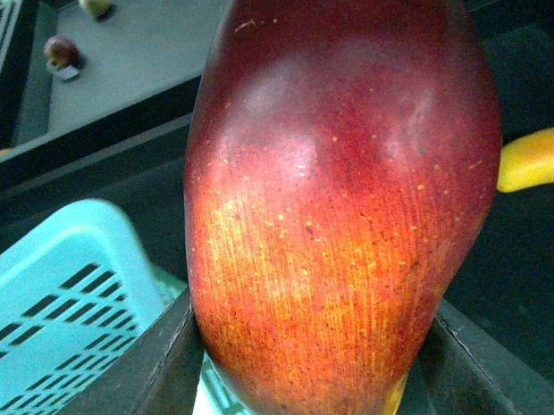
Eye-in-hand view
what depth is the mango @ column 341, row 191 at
The camera sees the mango @ column 341, row 191 at a depth of 62 millimeters.
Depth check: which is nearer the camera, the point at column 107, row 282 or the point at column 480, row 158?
Comparing the point at column 107, row 282 with the point at column 480, row 158, the nearer to the camera is the point at column 480, row 158.
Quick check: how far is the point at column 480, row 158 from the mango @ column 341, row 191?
Straight-line distance, the point at column 480, row 158 to the mango @ column 341, row 191: 26 millimeters.
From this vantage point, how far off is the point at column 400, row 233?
The depth of the point at column 400, row 233 is 63 millimeters.
